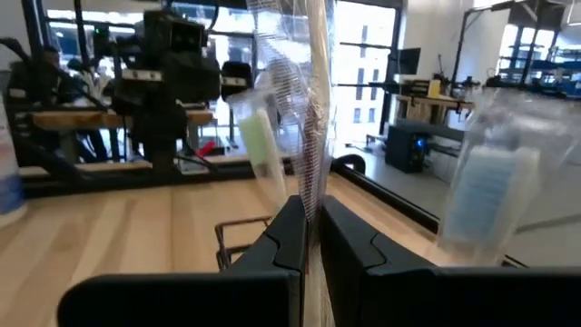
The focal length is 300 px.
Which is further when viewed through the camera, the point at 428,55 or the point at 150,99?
the point at 428,55

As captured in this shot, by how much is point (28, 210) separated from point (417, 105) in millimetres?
3793

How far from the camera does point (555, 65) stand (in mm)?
3251

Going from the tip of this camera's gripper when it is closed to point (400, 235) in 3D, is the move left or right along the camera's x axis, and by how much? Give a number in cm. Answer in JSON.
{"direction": "right", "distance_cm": 14.6}

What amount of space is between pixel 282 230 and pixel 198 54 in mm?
352

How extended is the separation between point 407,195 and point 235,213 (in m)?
2.462

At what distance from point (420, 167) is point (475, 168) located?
3489mm

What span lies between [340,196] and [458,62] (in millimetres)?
3936

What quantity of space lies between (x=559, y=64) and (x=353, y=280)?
4.504m

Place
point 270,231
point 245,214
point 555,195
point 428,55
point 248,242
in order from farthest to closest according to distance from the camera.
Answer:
point 428,55
point 555,195
point 245,214
point 248,242
point 270,231

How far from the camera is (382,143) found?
156.16 inches

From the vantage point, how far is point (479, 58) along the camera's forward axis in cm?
356.9

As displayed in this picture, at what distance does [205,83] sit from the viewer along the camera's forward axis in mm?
377

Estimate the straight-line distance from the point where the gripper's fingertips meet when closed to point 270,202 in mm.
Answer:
402

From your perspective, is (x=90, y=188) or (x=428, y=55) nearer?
(x=90, y=188)

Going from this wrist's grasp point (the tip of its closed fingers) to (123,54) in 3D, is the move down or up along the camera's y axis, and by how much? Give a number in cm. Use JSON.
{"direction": "up", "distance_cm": 15.2}

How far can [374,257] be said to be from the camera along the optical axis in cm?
6.3

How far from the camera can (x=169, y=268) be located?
0.329 m

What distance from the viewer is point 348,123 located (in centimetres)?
516.3

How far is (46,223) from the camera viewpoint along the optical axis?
1.332 feet

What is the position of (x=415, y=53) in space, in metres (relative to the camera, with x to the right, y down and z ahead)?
(1.599, -1.366, 3.717)

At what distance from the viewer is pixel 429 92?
332.5cm

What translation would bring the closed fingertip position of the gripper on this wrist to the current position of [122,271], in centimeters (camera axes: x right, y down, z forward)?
(-19.4, 10.3, 21.1)

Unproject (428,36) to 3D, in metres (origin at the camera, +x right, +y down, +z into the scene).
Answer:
(2.312, -2.052, 4.838)

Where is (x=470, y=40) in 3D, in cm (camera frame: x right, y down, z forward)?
(220.9, -146.5, 354.9)

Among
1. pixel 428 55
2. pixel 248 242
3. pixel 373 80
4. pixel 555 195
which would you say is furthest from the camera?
pixel 373 80

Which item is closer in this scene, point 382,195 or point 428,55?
point 382,195
